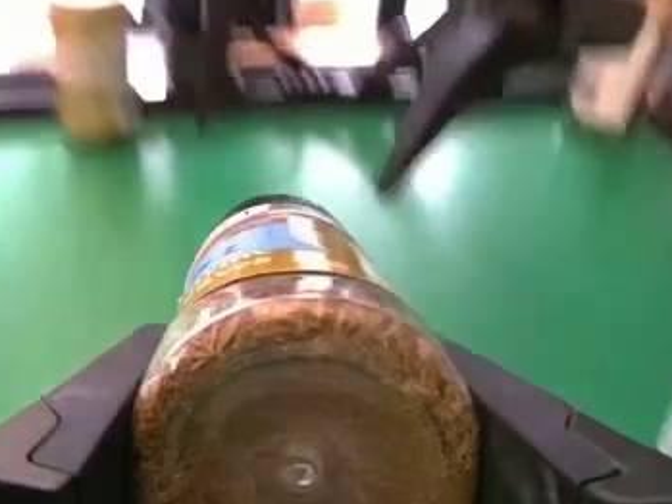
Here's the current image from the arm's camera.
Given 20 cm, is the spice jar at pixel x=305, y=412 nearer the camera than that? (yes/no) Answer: yes
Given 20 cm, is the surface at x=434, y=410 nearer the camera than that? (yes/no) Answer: yes
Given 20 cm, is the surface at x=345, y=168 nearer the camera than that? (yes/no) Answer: no
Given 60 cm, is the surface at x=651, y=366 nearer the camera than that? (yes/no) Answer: yes
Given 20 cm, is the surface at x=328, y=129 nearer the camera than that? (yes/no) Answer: no
